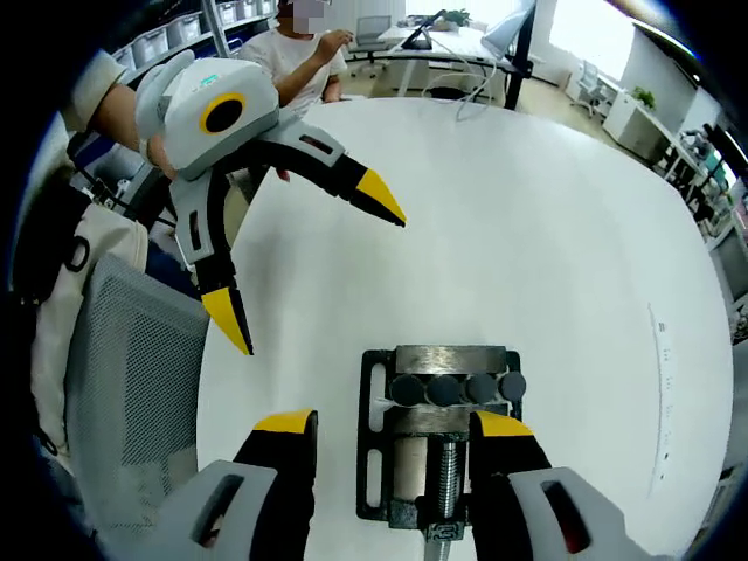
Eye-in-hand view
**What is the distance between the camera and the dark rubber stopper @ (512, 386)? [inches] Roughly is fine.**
5

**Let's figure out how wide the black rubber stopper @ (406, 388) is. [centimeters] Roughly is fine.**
2

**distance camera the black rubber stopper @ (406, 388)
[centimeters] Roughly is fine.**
14

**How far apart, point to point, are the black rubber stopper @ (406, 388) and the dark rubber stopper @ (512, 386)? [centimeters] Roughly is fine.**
7

